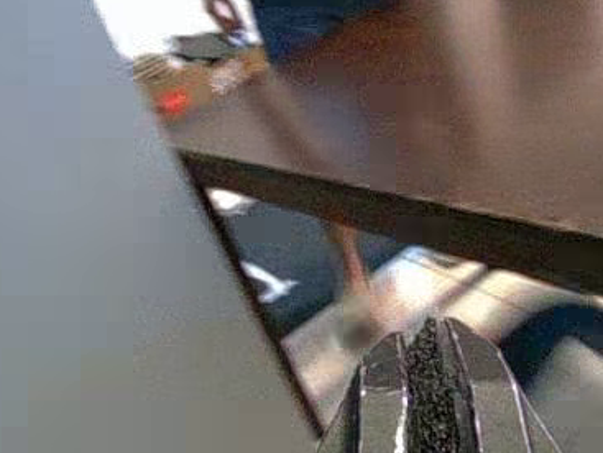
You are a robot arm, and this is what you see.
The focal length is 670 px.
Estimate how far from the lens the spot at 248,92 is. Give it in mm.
Approx. 965 millimeters

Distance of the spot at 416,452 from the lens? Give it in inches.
Approx. 3.0 inches

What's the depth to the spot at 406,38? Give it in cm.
Approx. 94.0 centimeters

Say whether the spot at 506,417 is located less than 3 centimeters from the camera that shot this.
No

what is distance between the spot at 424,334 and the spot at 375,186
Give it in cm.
Approx. 45.1 centimeters

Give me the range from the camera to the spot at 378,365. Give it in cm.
Approx. 9.1 centimeters

